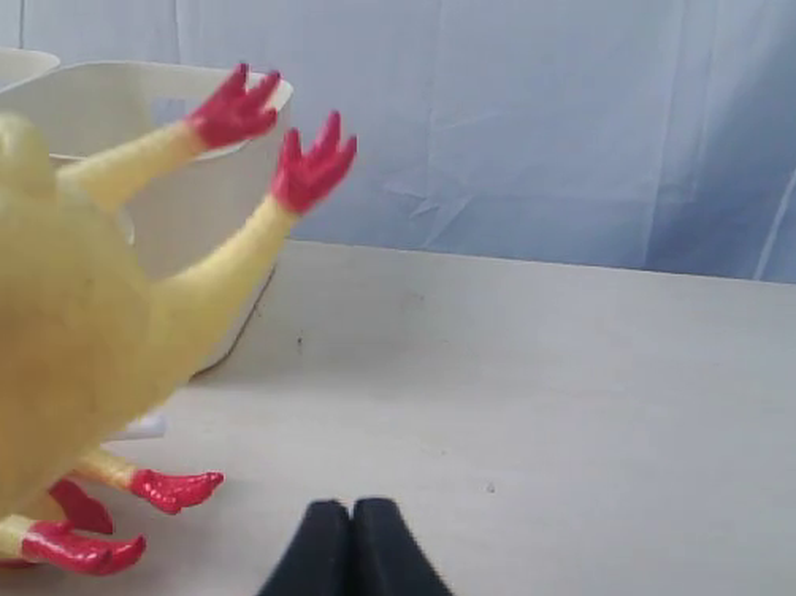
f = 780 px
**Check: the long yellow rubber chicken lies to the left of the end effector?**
Yes

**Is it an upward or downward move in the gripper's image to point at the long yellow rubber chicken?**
Up

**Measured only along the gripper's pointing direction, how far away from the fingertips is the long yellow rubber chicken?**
64 millimeters

